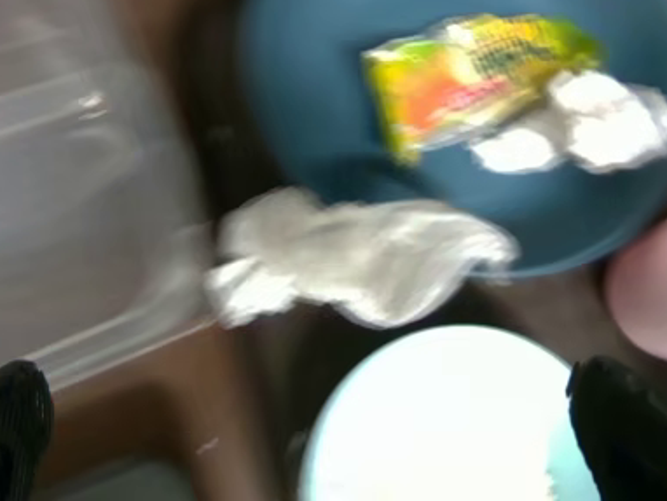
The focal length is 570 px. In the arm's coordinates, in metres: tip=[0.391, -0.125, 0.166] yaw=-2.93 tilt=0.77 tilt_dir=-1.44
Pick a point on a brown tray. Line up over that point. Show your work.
Brown tray: at (308, 346)
Spot straight below the gripper: (275, 377)
Offset right in the picture ≈ 0.015 m
Offset up in the picture ≈ 0.013 m
Picture right, in the arm's axes = (cos(yaw), sin(yaw)) = (cos(-2.93), sin(-2.93)) = (-0.978, -0.210)
Picture up, in the arm's axes = (-sin(yaw), cos(yaw)) = (0.210, -0.978)
Move = offset right * picture right + offset up * picture up = 0.015 * (-0.978, -0.210) + 0.013 * (0.210, -0.978) = (-0.012, -0.016) m
New position = tip + move = (0.391, -0.125) + (-0.012, -0.016) = (0.379, -0.141) m
Length of the move = sqrt((-0.012)^2 + (-0.016)^2) = 0.02000 m
Lined up before the move (within 0.02 m)? 0.02000 >= 0.02, so no
